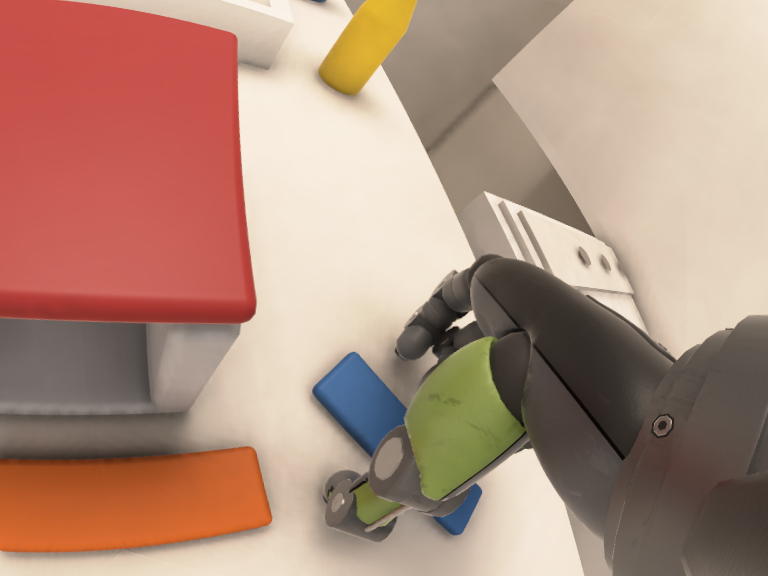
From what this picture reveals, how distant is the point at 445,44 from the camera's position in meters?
1.126

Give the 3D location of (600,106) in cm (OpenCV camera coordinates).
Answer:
(40.9, -34.3, 59.4)

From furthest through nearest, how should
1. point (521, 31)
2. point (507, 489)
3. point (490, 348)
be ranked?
1. point (521, 31)
2. point (507, 489)
3. point (490, 348)

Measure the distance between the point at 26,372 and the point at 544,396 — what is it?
14.9cm

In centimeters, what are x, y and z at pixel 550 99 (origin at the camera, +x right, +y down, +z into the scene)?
(34.3, -38.8, 67.9)

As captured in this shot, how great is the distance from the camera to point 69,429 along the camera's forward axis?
0.093 meters

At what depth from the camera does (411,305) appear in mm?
221

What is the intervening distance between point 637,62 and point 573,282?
51.0cm

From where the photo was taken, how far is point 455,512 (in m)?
0.157

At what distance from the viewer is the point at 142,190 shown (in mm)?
63

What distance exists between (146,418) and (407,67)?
1355 mm

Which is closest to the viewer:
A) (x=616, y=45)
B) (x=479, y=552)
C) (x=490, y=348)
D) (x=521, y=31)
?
(x=490, y=348)

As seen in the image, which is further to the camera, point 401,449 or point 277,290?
point 277,290

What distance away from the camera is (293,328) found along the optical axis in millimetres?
168

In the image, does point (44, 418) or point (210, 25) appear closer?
point (44, 418)

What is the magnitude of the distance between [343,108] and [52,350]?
27.1cm

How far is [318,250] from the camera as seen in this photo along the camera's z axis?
0.200 metres

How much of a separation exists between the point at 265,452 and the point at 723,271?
2.122ft

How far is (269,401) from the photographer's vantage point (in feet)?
0.474

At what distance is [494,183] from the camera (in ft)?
4.423

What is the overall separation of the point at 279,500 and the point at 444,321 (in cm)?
10.5

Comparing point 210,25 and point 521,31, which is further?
point 521,31

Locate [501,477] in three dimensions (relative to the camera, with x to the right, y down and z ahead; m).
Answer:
(0.067, 0.108, 0.195)
